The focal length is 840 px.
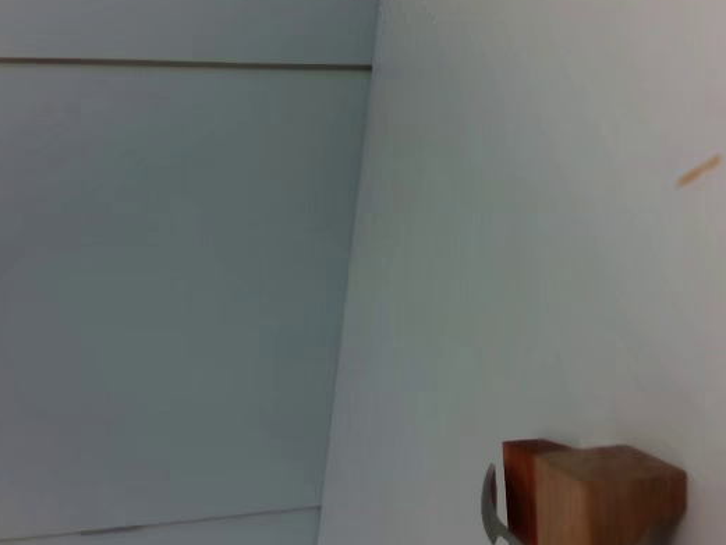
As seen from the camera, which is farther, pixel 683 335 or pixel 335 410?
pixel 335 410

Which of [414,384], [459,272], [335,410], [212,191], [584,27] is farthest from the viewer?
[335,410]

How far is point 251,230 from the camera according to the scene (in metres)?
0.563

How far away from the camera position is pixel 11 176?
50.4cm

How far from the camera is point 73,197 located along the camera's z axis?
0.521 metres

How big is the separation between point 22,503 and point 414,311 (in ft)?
1.260

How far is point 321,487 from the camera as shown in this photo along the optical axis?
2.372 ft

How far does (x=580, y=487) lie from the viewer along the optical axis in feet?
0.706

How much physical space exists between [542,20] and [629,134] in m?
0.072

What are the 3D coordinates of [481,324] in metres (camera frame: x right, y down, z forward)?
(0.050, 0.022, 0.359)

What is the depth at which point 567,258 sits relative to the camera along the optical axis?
11.08 inches

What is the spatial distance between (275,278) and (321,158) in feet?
0.313

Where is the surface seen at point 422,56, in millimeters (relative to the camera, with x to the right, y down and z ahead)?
(30, -109, 429)

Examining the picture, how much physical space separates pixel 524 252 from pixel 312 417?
39.1 cm

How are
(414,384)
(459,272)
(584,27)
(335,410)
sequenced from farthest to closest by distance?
1. (335,410)
2. (414,384)
3. (459,272)
4. (584,27)

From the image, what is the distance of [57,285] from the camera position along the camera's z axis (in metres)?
0.552

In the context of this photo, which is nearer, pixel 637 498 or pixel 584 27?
pixel 637 498

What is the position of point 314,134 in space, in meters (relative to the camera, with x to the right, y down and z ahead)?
(-0.031, -0.088, 0.536)

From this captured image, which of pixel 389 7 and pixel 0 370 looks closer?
pixel 389 7

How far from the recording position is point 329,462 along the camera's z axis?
0.700m

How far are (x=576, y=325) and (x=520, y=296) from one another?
4.4 cm

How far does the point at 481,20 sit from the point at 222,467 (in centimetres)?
45.1

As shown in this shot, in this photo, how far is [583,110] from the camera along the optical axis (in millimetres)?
269
